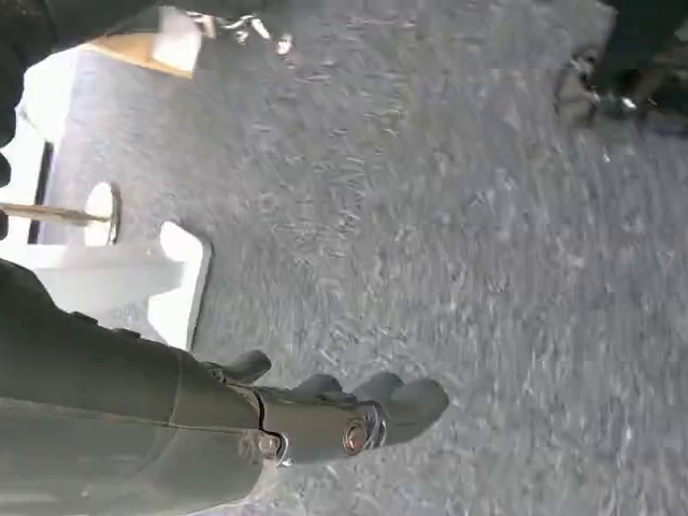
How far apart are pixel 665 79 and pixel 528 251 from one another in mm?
203

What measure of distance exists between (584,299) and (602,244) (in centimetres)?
5.9

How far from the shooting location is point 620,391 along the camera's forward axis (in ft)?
1.518

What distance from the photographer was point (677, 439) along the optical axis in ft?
1.409

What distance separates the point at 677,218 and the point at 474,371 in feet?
0.881

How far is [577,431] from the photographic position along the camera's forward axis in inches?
19.31

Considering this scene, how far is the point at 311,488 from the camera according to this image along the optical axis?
31.32 inches

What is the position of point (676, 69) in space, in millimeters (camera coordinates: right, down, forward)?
(297, -169, 428)

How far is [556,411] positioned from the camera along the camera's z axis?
1.661 ft

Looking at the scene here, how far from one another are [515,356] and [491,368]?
34 mm

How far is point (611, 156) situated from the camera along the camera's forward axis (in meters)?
0.476

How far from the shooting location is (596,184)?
48.6cm

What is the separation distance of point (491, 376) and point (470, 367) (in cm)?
3.0

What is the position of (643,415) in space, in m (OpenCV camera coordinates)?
(0.283, 0.149, 0.449)

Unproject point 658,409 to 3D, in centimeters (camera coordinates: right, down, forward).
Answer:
(29.1, 14.0, 44.1)

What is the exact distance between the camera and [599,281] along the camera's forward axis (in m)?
0.481

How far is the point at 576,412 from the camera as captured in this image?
1.611 ft

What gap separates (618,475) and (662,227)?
24.4 centimetres
